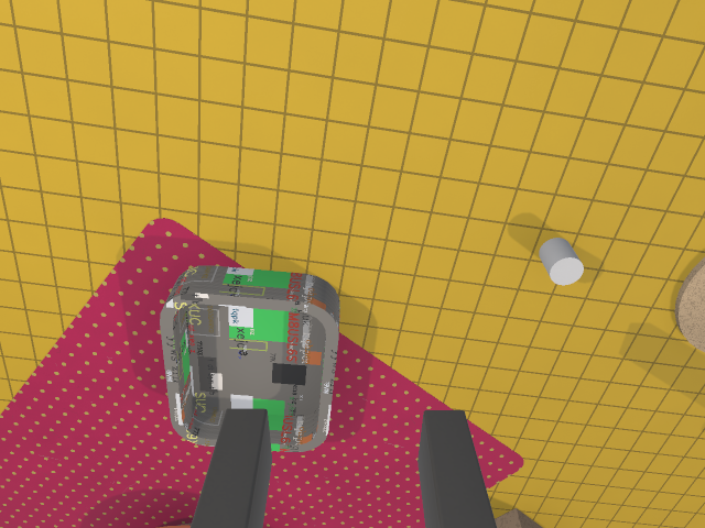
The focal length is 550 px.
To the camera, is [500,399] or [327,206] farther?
[500,399]

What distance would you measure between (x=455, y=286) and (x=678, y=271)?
11.6cm

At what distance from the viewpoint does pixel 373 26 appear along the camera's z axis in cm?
22.8

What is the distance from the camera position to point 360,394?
1.118ft

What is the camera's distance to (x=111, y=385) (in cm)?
33.9

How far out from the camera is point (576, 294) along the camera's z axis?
299mm

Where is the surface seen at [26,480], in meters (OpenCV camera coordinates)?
(-0.229, 0.152, 0.389)

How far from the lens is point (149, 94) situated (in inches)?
9.59

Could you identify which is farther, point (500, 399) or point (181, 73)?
point (500, 399)

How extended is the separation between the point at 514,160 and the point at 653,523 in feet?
1.051

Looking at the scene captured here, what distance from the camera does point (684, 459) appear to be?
14.61 inches

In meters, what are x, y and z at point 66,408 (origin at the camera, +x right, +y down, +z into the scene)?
(-0.181, 0.092, 0.350)

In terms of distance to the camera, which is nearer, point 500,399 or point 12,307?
point 12,307

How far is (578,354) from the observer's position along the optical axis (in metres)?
0.322

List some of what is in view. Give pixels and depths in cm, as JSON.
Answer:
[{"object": "tray", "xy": [251, 352], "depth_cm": 31.9}, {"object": "cap", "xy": [561, 261], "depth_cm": 26.5}]

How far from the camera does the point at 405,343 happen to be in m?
0.319

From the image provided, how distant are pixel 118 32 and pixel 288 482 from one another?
300 mm

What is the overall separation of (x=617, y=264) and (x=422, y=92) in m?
0.139
